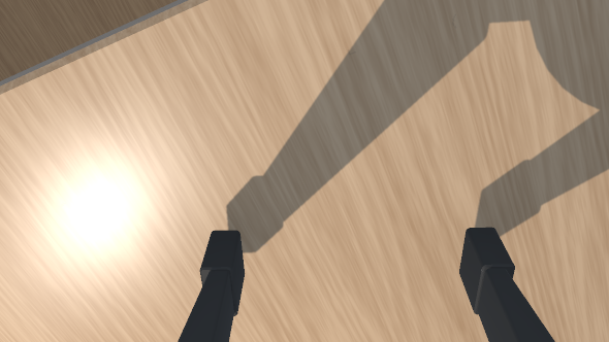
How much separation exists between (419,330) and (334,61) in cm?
10.9

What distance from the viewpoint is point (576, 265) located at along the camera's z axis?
0.586ft

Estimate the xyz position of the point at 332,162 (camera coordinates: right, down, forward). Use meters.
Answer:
(0.009, -0.003, 0.158)

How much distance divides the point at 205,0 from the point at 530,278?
0.145 m

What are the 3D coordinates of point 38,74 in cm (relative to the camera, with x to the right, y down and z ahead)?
(-7.6, -2.7, 14.4)

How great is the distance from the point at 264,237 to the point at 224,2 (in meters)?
0.076

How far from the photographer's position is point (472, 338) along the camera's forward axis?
19.3 centimetres

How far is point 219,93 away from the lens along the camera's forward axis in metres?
0.147

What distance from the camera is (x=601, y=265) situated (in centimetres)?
17.9

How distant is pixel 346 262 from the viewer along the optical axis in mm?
175

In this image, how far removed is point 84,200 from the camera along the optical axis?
0.161 metres

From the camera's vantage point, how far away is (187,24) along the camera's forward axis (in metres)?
0.138

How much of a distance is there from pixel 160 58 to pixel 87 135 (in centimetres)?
3.4

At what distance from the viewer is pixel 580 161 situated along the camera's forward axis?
16.0cm

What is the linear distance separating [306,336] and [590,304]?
0.107 metres

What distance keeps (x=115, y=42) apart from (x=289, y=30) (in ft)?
0.159

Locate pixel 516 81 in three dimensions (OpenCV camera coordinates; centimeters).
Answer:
(6.2, -2.6, 14.8)

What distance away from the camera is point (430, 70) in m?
0.145
